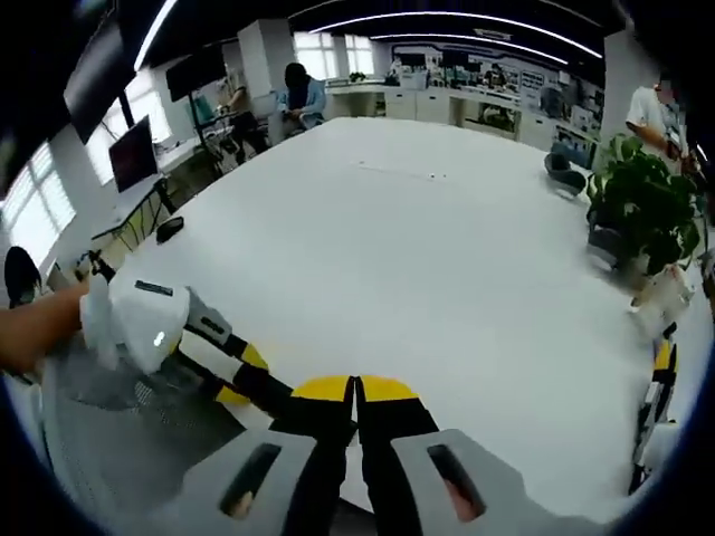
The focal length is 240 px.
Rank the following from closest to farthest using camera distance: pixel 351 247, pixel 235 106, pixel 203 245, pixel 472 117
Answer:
pixel 351 247 < pixel 203 245 < pixel 235 106 < pixel 472 117

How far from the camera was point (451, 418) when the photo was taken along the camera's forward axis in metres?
0.190

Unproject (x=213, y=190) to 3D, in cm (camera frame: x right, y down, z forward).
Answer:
(-46.6, -26.0, 64.2)

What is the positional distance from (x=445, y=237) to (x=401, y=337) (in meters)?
0.189

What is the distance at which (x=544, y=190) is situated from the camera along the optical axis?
0.438 metres

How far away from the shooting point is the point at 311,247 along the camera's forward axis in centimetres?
38.2

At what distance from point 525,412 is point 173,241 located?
2.495 ft

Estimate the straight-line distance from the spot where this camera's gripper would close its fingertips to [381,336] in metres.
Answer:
0.140

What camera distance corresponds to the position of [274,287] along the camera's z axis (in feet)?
1.097

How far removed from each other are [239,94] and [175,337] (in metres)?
2.386

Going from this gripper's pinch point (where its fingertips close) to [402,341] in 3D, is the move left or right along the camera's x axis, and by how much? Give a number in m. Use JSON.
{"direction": "right", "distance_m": 0.042}

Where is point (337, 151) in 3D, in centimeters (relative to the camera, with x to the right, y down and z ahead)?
(-5.6, -37.0, 67.1)

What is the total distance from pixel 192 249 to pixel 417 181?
527mm

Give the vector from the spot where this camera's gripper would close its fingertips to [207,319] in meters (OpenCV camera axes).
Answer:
(-0.150, -0.008, 0.057)

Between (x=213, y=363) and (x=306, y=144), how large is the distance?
0.784 metres

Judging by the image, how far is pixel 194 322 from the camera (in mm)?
173

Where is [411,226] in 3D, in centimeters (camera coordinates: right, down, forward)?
(9.4, -7.4, 38.7)

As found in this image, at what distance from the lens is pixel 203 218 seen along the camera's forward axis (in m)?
0.523

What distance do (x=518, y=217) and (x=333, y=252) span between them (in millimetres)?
365

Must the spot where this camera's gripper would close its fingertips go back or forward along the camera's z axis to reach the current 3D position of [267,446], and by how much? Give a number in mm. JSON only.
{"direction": "back", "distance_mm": 75}

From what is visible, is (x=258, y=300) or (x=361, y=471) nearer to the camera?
(x=361, y=471)

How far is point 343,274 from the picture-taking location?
33.5cm

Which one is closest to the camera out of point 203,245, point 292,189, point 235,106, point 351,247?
point 351,247

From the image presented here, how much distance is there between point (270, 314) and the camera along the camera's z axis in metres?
0.303

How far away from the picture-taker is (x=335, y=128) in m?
0.878

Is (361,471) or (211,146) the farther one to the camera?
(211,146)

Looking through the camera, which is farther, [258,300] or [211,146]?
[211,146]
